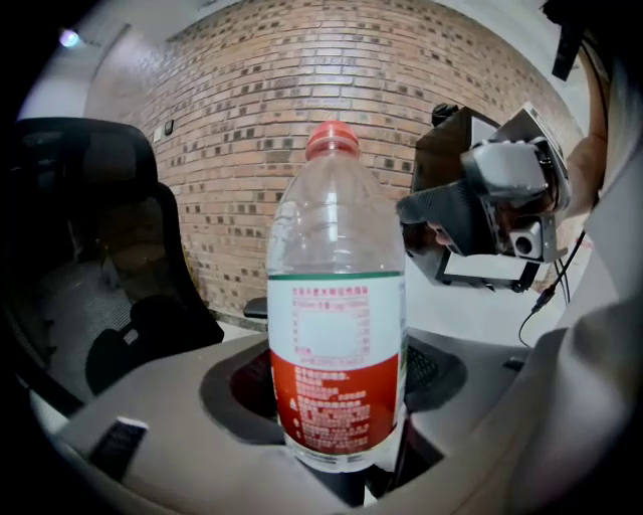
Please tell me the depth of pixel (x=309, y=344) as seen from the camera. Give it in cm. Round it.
Approximately 6 cm
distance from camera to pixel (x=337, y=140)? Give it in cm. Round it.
Approximately 10 cm
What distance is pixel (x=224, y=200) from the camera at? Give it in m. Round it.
Approximately 0.65 m
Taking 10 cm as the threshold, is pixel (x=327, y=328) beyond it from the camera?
No
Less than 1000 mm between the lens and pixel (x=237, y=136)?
Yes
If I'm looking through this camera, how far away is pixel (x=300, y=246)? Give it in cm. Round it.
Approximately 8 cm
